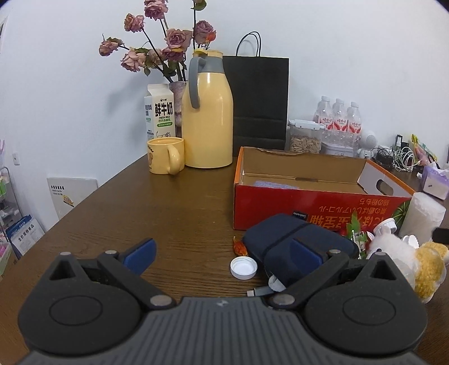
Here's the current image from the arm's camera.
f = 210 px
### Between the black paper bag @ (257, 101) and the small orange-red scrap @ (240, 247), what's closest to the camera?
the small orange-red scrap

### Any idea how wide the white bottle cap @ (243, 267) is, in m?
0.030 meters

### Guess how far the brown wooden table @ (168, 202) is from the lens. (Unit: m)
0.371 meters

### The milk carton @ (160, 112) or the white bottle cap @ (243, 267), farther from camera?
the milk carton

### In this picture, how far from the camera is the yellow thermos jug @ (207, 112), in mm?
483 millimeters

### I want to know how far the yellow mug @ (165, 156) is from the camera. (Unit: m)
0.475 meters

